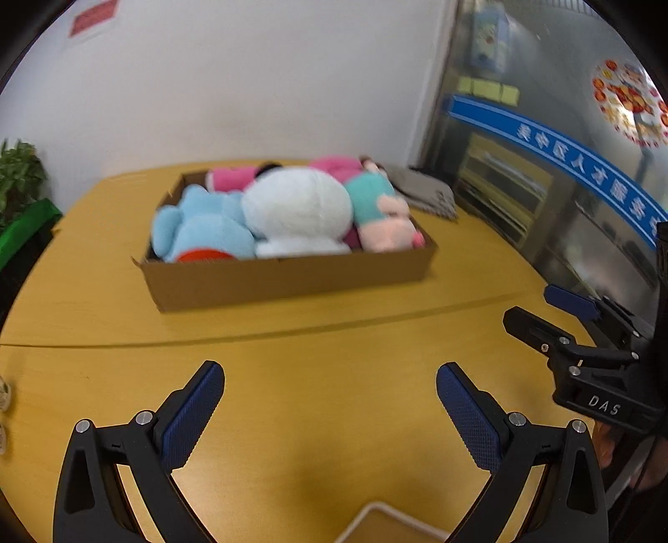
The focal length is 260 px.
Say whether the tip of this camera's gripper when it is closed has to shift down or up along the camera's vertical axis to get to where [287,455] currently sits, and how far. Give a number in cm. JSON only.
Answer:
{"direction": "down", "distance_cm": 13.1}

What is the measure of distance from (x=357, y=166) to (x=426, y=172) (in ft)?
1.616

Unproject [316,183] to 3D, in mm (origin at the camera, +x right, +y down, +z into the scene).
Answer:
(-18, -142, 333)

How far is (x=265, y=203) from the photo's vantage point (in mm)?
324

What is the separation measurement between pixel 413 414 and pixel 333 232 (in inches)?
10.31

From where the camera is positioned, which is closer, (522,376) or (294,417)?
(294,417)

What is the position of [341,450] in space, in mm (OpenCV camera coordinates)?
(11, 167, 226)

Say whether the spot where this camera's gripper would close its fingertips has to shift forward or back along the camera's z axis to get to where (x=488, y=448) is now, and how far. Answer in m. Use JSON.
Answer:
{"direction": "back", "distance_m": 0.069}

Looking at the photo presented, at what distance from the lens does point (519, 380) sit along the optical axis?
1.040 feet

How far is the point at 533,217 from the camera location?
24.96 inches

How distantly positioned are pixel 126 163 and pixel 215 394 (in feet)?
3.447

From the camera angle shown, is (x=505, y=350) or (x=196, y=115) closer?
(x=505, y=350)

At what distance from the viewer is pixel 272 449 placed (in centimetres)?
21.5

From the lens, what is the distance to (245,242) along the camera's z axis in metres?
0.322

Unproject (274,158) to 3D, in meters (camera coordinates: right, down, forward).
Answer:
(-0.211, -0.494, 0.880)

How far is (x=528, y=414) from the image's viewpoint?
0.883 feet

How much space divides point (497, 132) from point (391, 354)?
922 mm

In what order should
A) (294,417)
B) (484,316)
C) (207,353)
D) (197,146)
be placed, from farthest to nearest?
(197,146) > (484,316) > (207,353) > (294,417)

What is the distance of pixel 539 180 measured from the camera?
22.80 inches

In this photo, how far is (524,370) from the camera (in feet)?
1.092

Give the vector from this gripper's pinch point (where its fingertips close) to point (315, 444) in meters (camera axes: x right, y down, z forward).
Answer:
(-0.015, 0.124, 0.097)

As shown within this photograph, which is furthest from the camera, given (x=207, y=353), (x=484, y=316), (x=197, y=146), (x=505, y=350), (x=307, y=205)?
(x=197, y=146)

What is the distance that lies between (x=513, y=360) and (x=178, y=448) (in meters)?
0.469

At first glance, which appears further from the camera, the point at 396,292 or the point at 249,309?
the point at 396,292

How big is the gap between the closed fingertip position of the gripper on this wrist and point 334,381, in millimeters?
173

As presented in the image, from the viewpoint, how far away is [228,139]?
0.770m

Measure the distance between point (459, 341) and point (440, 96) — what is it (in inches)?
41.41
